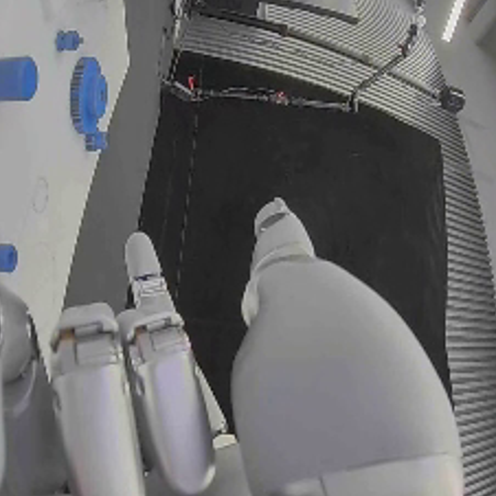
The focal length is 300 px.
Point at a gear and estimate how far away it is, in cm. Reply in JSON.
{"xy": [91, 99], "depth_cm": 23.7}
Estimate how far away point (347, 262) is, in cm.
102.3
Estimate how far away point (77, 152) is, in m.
0.259
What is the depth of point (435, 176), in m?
1.254
